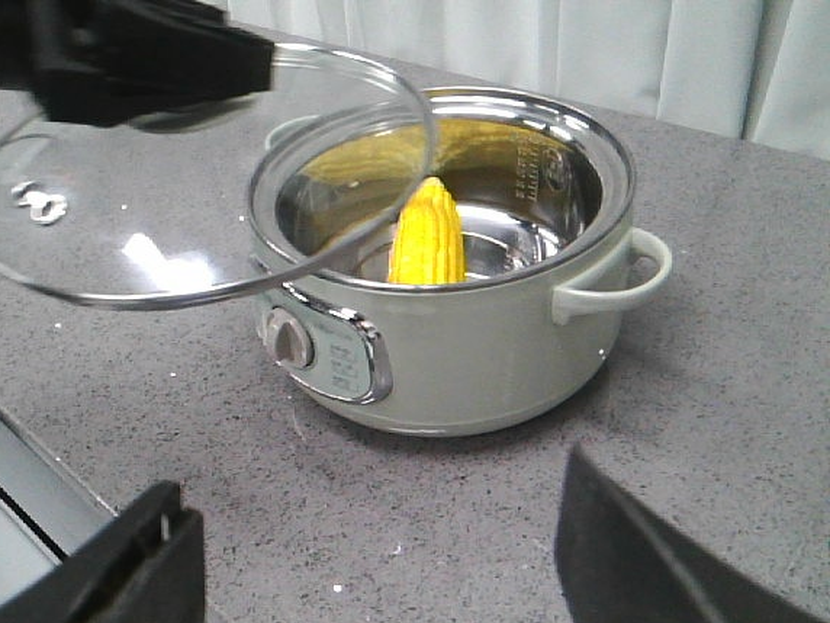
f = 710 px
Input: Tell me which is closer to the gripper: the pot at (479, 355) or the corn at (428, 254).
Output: the pot
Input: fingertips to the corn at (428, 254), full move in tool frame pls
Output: right by 3.7 cm, down by 4.2 cm, forward by 34.1 cm
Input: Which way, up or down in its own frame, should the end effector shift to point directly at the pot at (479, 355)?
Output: down
